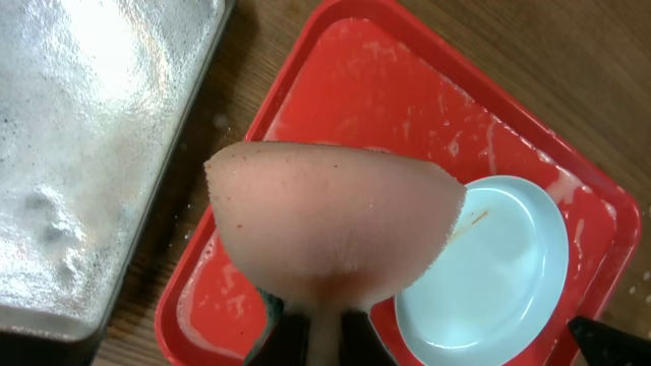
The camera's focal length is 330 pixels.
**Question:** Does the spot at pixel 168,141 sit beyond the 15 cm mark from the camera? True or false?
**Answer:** true

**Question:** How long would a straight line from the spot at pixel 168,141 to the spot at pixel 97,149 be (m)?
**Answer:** 0.041 m

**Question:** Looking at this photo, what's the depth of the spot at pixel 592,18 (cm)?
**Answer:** 29.9 cm

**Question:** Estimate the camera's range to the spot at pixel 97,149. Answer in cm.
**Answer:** 20.2 cm

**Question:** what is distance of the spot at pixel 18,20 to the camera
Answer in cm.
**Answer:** 18.2 cm

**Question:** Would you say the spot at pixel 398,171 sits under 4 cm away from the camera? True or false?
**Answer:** false

